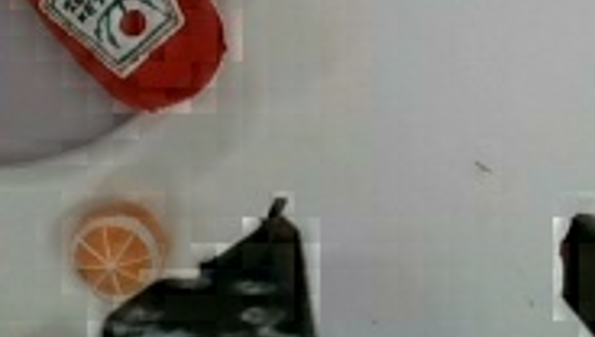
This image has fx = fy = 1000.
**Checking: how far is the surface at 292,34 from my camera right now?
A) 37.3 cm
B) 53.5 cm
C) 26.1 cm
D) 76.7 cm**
B

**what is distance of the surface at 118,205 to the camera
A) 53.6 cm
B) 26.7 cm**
A

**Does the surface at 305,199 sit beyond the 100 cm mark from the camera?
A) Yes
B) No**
B

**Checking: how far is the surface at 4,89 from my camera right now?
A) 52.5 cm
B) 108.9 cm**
A

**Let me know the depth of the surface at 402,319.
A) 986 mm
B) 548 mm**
B

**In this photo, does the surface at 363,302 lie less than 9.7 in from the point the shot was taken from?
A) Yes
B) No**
B

